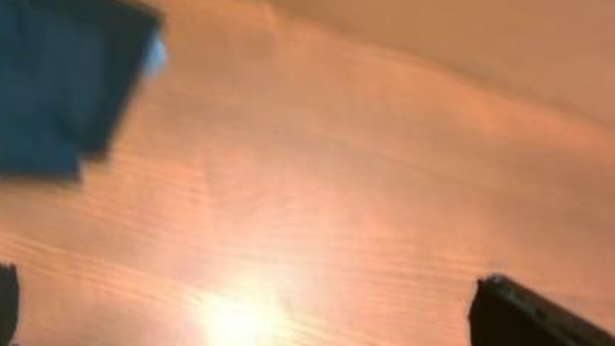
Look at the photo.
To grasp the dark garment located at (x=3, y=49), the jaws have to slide left.
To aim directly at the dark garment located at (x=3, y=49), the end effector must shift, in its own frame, down.
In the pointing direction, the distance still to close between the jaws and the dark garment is 14.3 inches.
